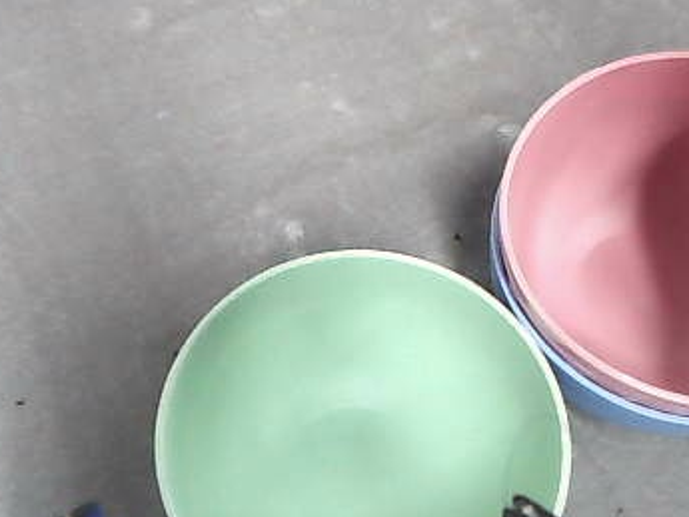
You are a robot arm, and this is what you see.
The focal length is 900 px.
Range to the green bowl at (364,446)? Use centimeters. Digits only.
39.2
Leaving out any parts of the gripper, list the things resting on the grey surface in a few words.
Green bowl, pink bowl, blue bowl
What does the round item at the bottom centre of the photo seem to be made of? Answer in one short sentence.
It seems to be made of smooth plastic.
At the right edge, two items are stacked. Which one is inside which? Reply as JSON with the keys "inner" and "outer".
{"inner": "pink bowl", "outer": "blue bowl"}
